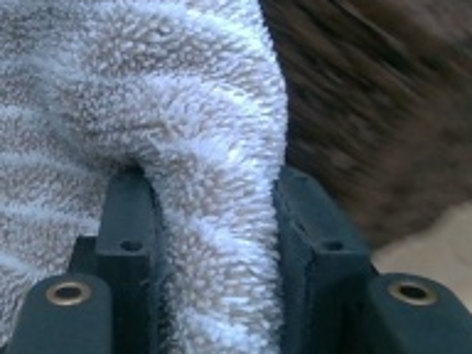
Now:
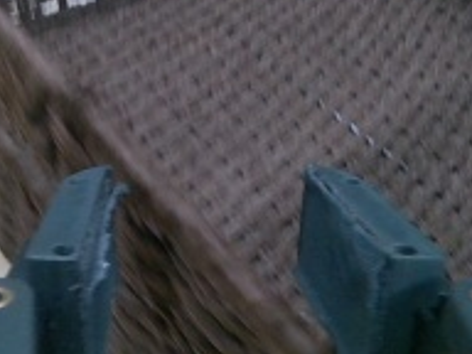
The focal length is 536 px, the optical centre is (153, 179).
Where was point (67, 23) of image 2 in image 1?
out of view
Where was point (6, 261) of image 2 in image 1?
hidden
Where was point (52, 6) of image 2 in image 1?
out of view
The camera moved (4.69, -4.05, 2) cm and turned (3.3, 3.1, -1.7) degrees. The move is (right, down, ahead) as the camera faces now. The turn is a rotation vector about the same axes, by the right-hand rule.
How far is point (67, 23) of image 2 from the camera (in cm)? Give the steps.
Same point in image 1: out of view, so can't triangulate
Depth ≈ 29.6 cm
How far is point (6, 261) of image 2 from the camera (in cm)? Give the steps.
Same point in image 1: hidden, so can't triangulate
Depth ≈ 22.4 cm
